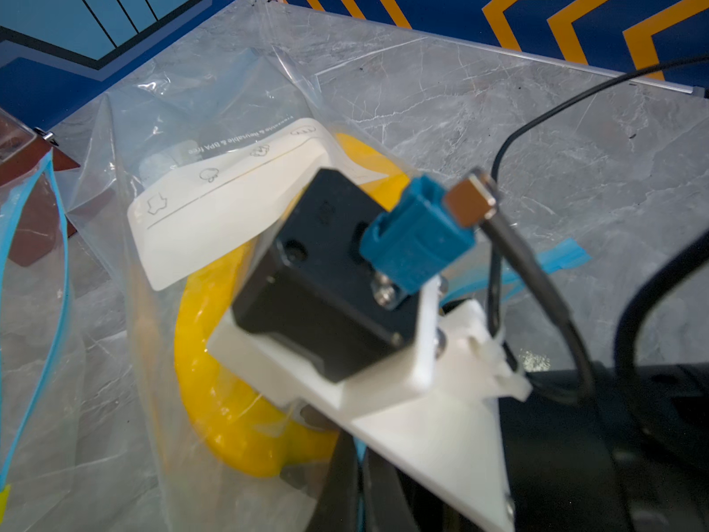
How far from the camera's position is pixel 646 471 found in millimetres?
78

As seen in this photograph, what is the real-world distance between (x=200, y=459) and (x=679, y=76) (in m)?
0.56

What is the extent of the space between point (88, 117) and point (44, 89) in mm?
68

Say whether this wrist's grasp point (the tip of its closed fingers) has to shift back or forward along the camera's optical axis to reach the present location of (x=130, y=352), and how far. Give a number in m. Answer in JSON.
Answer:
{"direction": "forward", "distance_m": 0.122}

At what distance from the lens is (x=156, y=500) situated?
175 mm

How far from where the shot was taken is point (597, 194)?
0.770 feet

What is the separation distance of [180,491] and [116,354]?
0.10 metres

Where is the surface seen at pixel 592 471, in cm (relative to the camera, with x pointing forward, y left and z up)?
(8.2, -6.7, -5.4)

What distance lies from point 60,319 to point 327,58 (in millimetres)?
367

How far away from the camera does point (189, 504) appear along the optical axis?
0.17 meters

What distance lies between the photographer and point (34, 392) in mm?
212

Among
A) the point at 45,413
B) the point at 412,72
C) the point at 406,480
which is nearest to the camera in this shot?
the point at 406,480

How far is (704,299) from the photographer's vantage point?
7.42 inches

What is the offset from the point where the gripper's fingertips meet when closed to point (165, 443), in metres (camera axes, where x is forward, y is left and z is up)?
(0.092, 0.119, -0.053)

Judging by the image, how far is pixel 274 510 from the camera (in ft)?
0.54

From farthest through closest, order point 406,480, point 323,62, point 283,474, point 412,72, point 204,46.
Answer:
point 204,46, point 323,62, point 412,72, point 283,474, point 406,480

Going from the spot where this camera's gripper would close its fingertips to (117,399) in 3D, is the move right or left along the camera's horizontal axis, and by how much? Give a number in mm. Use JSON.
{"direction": "left", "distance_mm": 160}

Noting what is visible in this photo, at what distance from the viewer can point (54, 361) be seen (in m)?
0.22

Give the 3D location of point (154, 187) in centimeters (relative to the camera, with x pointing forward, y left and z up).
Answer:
(16.6, 10.9, 4.0)

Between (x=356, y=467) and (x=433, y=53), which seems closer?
(x=356, y=467)

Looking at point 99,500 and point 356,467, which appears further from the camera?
point 99,500

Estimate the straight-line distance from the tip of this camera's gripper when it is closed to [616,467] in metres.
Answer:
0.07

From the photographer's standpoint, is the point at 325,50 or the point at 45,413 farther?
the point at 325,50

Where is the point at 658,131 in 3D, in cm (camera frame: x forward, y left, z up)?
(25.7, -27.3, 11.3)

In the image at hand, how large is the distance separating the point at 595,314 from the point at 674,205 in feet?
0.39

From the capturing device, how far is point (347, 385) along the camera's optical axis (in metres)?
0.07

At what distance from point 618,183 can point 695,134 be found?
9.5cm
